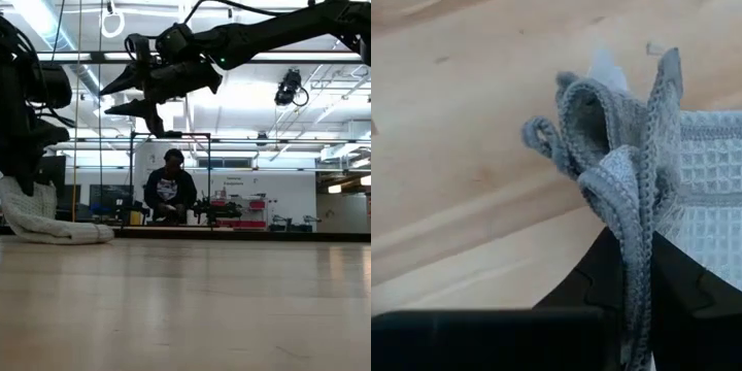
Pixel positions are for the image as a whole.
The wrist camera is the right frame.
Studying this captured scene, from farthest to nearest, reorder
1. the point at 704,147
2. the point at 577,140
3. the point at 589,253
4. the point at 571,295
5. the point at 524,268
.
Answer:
the point at 524,268, the point at 704,147, the point at 577,140, the point at 589,253, the point at 571,295

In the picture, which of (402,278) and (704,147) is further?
(402,278)

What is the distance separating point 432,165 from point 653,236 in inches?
4.88

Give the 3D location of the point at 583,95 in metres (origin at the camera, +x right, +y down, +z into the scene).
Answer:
(0.009, -0.029, 0.108)

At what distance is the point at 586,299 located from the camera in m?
0.062

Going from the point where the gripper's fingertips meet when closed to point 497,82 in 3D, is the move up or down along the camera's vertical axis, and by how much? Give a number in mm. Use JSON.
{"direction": "up", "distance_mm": 71}

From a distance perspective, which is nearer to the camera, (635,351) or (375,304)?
(635,351)

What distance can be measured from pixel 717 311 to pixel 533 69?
148mm

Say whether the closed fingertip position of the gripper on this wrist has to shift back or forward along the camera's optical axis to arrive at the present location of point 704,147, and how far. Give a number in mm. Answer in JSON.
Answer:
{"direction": "forward", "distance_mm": 46}

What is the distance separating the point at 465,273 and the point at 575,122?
11.2 cm

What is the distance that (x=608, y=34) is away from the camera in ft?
0.557

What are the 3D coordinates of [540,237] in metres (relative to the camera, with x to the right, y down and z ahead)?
(-0.008, 0.028, 0.180)

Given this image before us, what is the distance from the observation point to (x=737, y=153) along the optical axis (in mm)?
152

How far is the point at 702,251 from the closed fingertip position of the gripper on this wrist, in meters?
0.067

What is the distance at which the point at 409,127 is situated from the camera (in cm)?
17.5

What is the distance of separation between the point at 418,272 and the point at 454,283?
1.9 centimetres

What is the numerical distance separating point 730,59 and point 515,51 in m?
0.114

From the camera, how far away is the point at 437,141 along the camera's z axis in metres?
0.175

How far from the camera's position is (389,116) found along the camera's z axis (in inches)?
6.85

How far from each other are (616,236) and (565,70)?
4.34 inches

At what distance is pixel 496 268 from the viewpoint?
181 mm

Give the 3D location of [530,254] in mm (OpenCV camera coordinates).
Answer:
(-13, 37, 180)

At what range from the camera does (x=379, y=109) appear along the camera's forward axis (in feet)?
0.570

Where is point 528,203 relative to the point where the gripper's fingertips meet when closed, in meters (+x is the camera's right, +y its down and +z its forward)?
(-0.039, -0.011, 0.071)

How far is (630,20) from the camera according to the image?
169mm

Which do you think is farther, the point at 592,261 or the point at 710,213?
the point at 710,213

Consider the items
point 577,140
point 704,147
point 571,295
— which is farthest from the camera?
point 704,147
